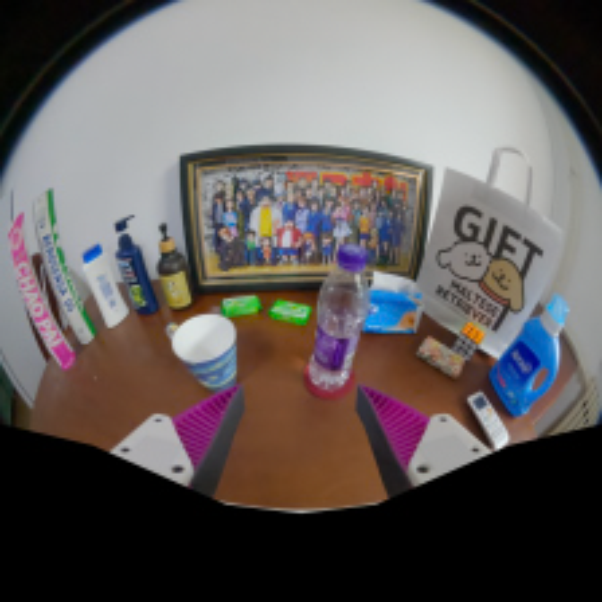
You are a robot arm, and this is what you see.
Is it the brown wooden worktop at x=283, y=444 or the framed group photograph at x=305, y=216 that's farther from the camera?
=> The framed group photograph.
Out of the surface at x=315, y=474 and the surface at x=342, y=434, which one is the farther away?
=> The surface at x=342, y=434.
I'm wondering how far the brown wooden worktop at x=283, y=444 is from the surface at x=434, y=205.
=> Approximately 71.7cm.
Between the purple label at x=331, y=350 and the surface at x=434, y=205, which is further from where the shot was taken?
=> The surface at x=434, y=205.
Which is the more distant of the surface at x=396, y=428 and the surface at x=170, y=380?
=> The surface at x=170, y=380.
Tell me how far into the scene the surface at x=157, y=323 sits, measured from the camera.
=> Approximately 46.5cm.
